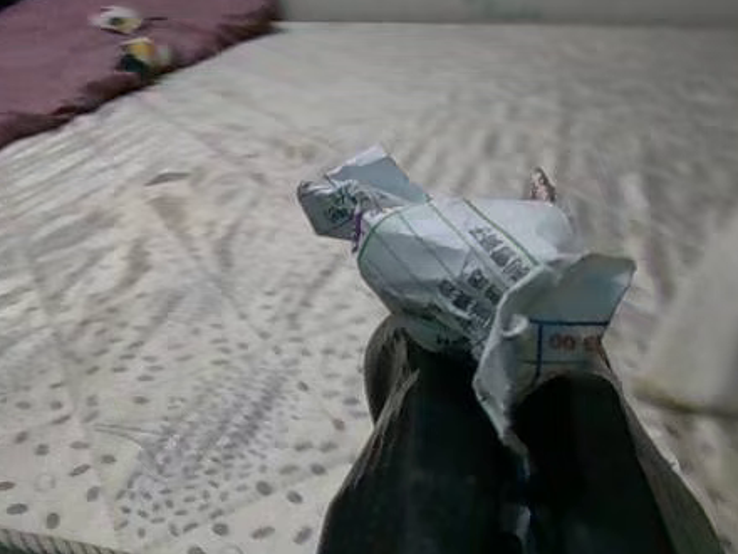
depth of the crumpled paper at 453,264: 2.7 inches.
more remote of point 124,356 and point 708,313: Point 124,356.
further back: point 457,358 or point 639,239: Point 639,239.
distance camera to point 12,136: 30.9 inches.
